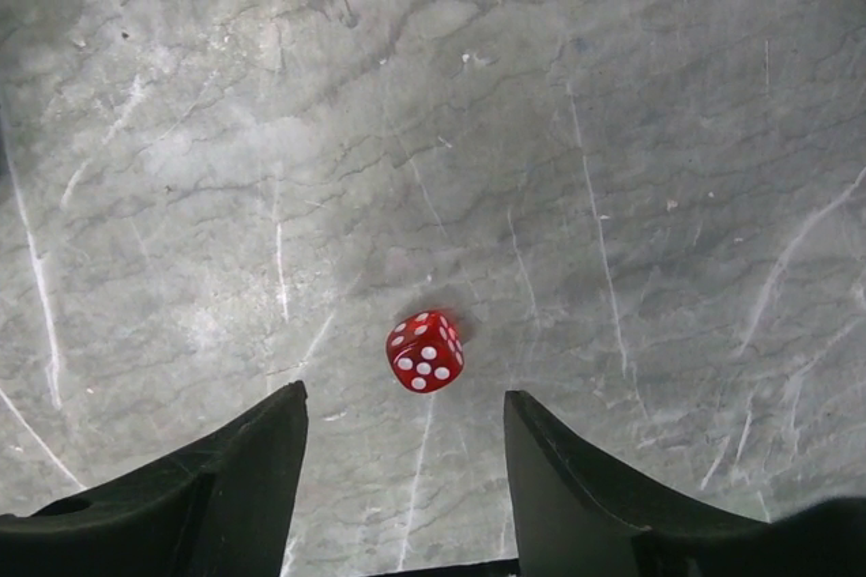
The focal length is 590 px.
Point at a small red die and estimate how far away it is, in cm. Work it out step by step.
Position in the image: (425, 354)
Endpoints: (413, 316), (437, 389)
Span in pixels = sqrt((437 - 413)**2 + (389 - 316)**2) = 77 px
Physical span ~ 2.2 cm
Distance = focal length * physical span / span in pixels = 590 * 2.2 / 77 = 16.9 cm
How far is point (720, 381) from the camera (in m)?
0.185
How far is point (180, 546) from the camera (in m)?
0.072
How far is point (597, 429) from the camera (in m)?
0.197
